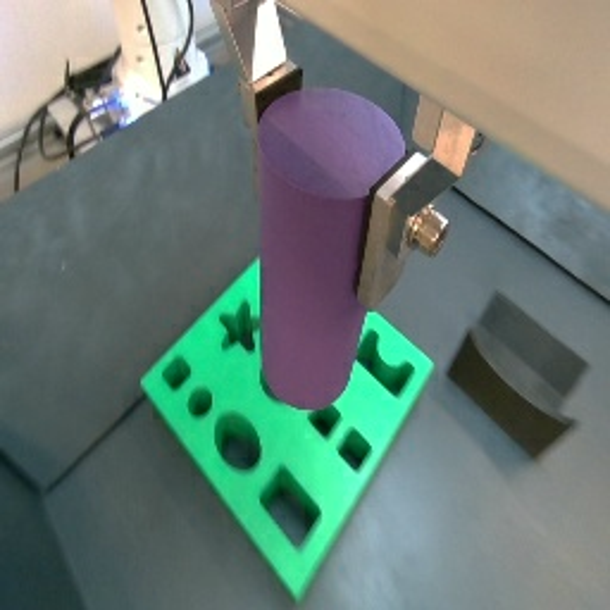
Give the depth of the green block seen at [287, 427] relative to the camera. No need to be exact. 388 mm
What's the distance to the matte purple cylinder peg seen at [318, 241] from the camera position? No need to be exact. 117 mm
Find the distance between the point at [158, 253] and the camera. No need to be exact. 454 mm
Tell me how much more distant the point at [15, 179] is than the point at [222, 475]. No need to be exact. 265 mm
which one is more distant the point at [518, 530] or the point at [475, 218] The point at [475, 218]
